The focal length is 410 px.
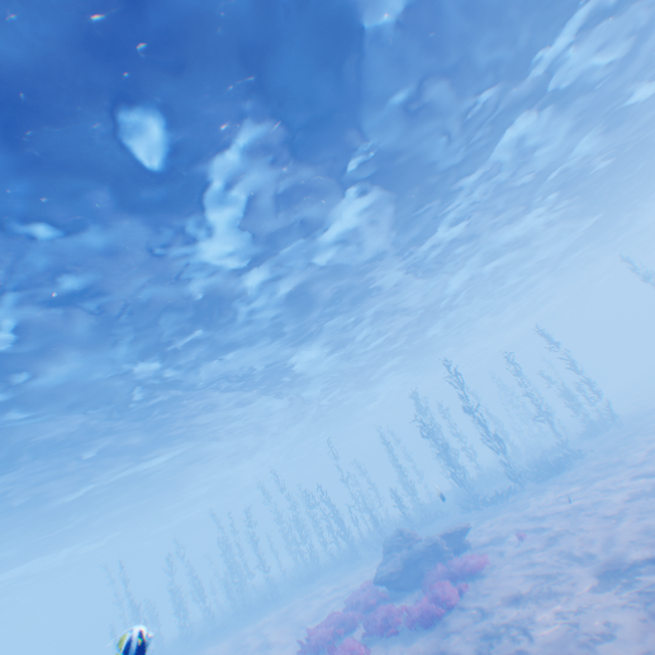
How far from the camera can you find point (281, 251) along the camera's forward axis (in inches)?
606

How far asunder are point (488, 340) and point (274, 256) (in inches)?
1851

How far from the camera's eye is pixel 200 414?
26151mm

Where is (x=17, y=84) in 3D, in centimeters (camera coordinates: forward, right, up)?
(730, -551, 428)

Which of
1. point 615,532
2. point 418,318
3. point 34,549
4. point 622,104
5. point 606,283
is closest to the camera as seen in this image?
point 615,532

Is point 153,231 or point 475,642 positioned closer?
point 475,642

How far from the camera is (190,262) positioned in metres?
13.4

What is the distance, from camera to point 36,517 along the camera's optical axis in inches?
1090

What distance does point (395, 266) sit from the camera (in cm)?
2144

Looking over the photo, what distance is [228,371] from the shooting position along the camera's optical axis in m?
22.4

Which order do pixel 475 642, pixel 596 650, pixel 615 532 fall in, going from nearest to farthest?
1. pixel 596 650
2. pixel 475 642
3. pixel 615 532

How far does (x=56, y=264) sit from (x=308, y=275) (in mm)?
9541

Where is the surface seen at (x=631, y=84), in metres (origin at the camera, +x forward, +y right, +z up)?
(17.63, 12.35, 9.84)

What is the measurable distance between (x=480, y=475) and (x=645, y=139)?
22.9 metres

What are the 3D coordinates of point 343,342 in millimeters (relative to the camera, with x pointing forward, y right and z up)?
(27707, 1068, -1117)

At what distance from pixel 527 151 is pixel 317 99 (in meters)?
11.6

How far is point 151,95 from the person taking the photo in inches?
338

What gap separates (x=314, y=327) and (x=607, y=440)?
1739 centimetres

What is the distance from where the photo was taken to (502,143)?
16628mm

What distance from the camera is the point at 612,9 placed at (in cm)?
1336

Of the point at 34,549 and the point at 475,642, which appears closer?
the point at 475,642

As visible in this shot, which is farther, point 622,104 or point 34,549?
point 34,549

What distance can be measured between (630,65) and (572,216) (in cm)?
1300
